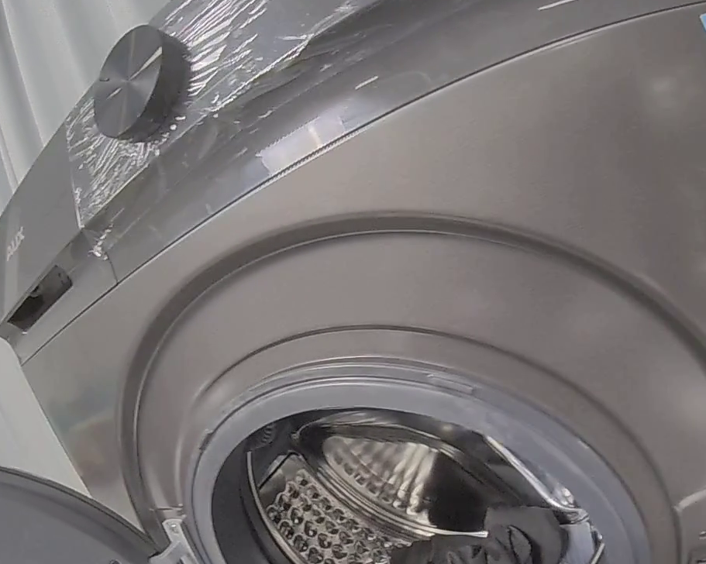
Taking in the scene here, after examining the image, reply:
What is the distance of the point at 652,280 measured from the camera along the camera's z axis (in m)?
0.137

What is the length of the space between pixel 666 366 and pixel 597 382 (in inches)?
1.19

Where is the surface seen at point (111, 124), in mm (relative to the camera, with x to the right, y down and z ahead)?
(-119, -86, 185)

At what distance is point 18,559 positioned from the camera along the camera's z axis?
0.197m

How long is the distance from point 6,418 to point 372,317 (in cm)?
200.9

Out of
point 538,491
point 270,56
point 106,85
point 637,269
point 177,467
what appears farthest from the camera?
point 538,491

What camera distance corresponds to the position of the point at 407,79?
0.153m

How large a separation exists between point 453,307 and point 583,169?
7.6 cm

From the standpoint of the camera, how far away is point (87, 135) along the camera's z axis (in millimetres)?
218

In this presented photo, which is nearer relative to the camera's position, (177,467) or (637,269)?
(637,269)

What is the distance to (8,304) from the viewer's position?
275mm

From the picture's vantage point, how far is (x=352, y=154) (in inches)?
6.54

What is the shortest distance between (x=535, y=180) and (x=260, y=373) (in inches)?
6.55

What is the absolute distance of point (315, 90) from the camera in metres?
0.165

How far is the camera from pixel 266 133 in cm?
17.6

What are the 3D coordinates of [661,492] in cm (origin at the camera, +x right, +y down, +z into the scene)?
(15.3, 9.2, 15.1)

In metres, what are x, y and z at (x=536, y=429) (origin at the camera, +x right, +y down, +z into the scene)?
(0.084, 0.062, 0.165)

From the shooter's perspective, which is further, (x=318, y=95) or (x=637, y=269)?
(x=318, y=95)

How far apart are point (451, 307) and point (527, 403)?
0.180 feet

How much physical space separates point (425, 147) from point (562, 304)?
82 mm

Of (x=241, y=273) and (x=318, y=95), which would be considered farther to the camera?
(x=241, y=273)

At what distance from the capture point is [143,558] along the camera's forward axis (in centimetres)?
25.6

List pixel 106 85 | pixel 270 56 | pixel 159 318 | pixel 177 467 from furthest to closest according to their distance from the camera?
pixel 177 467 > pixel 159 318 > pixel 106 85 > pixel 270 56
